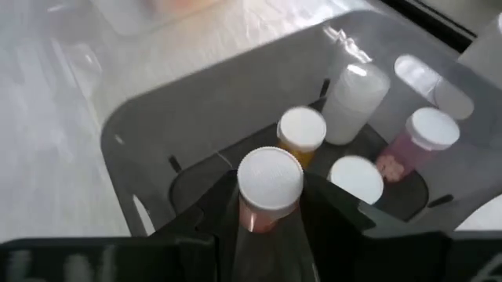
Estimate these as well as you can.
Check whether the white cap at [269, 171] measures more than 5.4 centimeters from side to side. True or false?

False.

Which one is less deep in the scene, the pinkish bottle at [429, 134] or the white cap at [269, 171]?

The white cap.

